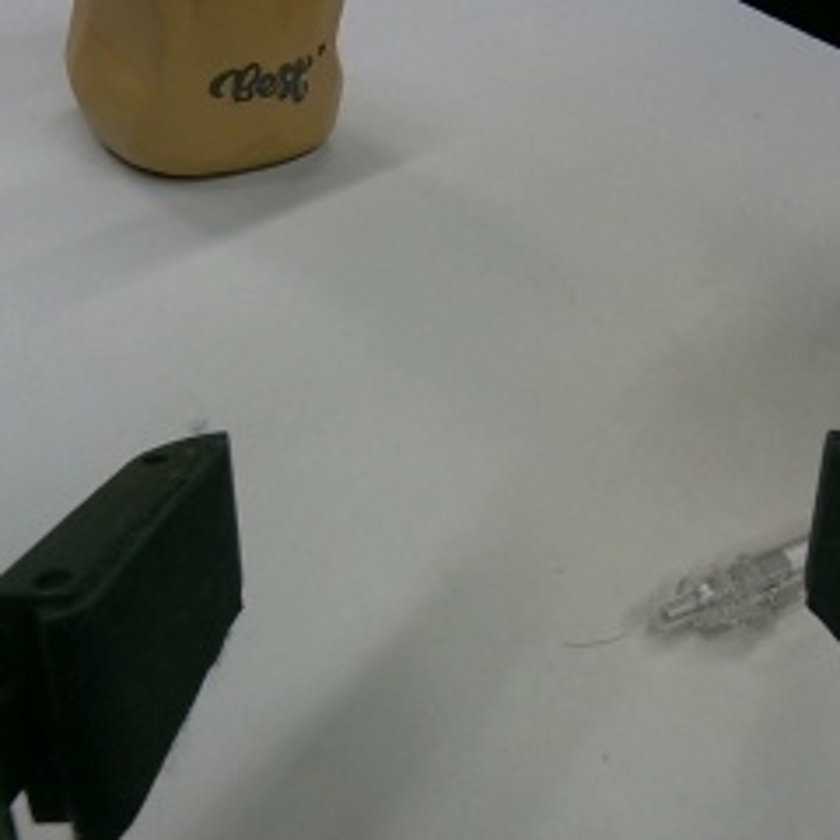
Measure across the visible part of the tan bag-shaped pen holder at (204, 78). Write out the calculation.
Real size ≈ 7.9 cm
Edges: (75, 87), (341, 87)
Size in pixels = 341 - 75 = 266 px
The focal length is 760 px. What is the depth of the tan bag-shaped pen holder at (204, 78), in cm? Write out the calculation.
Distance from the camera = focal length · real size / size in pixels = 760 · 7.9 / 266 = 22.6 cm
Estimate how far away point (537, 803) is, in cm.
13.5
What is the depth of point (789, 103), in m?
0.395
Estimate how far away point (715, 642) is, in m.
0.166
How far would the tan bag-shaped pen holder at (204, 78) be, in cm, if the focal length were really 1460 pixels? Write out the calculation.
Distance from the camera = focal length · real size / size in pixels = 1460 · 7.9 / 266 = 43.4 cm
